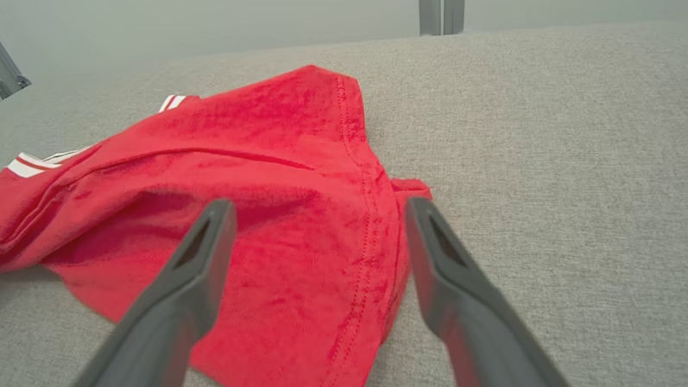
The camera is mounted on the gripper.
What's the distance from my viewpoint to pixel <578, 131>?
(A) 125 cm
(B) 30 cm
(C) 61 cm
B

Say the depth of pixel <63, 224>.
(A) 40 cm
(B) 9 cm
(C) 15 cm
(D) 24 cm
D

Answer this for the image: pixel <438, 156> closer to the camera than pixel <298, 385>?
(A) No
(B) Yes
A

Checking: how far is pixel <427, 129> from my camera right now?
(A) 20 cm
(B) 33 cm
(C) 13 cm
B

Give me the depth of pixel <422, 237>.
(A) 5 cm
(B) 10 cm
B

the camera and pixel <235, 301> less than 10 cm apart?
(A) No
(B) Yes
A

Calculate the distance from pixel <427, 129> to pixel <438, 156>.
(A) 3 cm
(B) 5 cm
(C) 10 cm
(D) 7 cm
A

